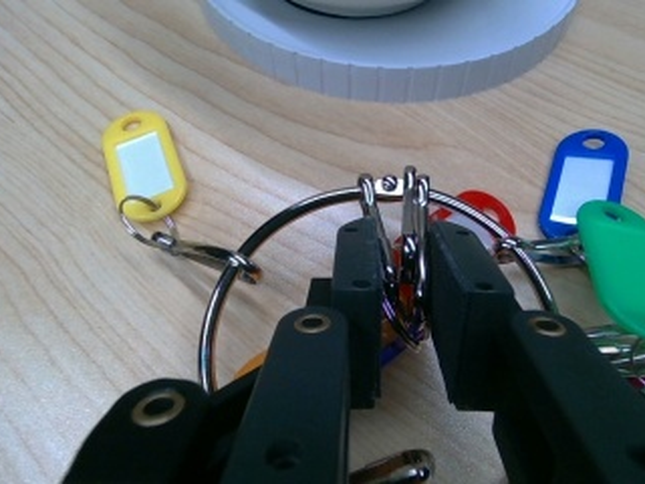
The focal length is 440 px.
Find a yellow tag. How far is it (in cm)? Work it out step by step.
Pixel: (140, 152)
Edges: (110, 175), (179, 157)
Span in pixels = sqrt((179 - 110)**2 + (175 - 157)**2) = 71 px
Actual span ~ 2.1 cm
Depth = focal length * actual span / span in pixels = 440 * 2.1 / 71 = 13.0 cm
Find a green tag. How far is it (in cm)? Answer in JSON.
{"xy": [631, 273], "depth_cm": 10.3}
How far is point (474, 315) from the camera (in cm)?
7.5
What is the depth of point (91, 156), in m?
0.146
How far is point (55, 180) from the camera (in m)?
0.141
